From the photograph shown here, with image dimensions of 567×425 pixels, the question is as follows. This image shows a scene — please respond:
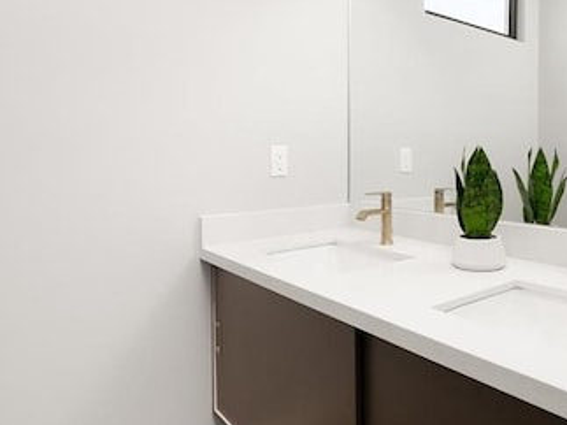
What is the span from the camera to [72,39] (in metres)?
1.41

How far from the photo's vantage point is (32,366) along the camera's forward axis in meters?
1.46

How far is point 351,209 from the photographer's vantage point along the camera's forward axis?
1904mm

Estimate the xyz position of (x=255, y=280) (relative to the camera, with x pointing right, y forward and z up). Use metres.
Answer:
(-0.06, 1.31, -0.16)

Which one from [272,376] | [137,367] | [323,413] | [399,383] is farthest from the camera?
[137,367]

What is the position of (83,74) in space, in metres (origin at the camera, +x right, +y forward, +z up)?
(-0.51, 1.43, 0.37)

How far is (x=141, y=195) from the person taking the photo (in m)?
1.54

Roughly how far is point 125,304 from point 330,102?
0.93m

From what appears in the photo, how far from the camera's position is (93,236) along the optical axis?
4.90 ft

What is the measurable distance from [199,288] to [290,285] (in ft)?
1.95

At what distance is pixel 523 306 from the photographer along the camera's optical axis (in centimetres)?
99

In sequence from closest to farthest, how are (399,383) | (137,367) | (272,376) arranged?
(399,383) < (272,376) < (137,367)

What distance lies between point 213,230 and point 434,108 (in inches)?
31.2

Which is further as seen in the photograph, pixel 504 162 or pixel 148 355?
pixel 148 355

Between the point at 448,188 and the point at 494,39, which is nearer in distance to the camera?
the point at 494,39

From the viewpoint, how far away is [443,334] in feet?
2.49

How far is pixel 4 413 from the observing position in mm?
1447

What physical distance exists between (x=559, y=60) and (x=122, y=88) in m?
1.16

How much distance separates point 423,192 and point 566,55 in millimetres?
668

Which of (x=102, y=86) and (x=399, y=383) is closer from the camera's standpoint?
(x=399, y=383)

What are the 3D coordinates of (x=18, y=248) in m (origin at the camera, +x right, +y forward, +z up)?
(-0.62, 1.41, -0.08)

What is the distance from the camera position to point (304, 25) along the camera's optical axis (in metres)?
1.74

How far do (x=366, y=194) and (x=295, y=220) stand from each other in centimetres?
27
